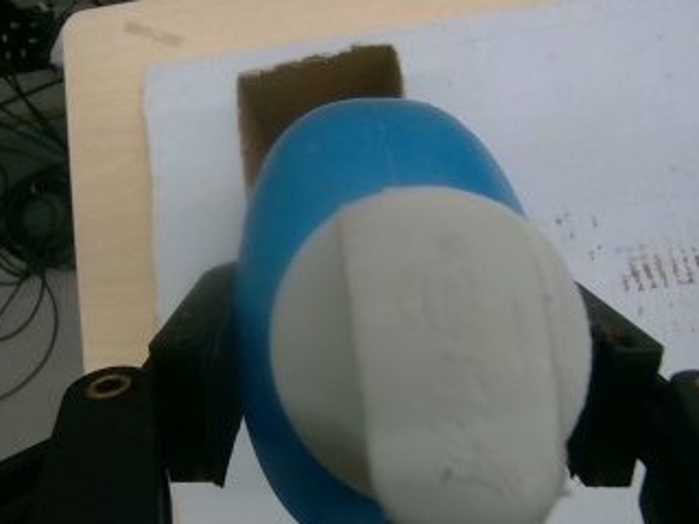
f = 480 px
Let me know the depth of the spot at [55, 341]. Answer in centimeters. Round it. around 109 cm
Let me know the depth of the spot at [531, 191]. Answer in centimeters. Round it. around 43 cm
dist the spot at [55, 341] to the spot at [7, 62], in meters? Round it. around 0.69 m
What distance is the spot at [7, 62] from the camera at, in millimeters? around 1120 mm
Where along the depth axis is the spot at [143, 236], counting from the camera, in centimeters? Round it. around 45 cm
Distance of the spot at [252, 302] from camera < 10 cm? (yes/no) yes
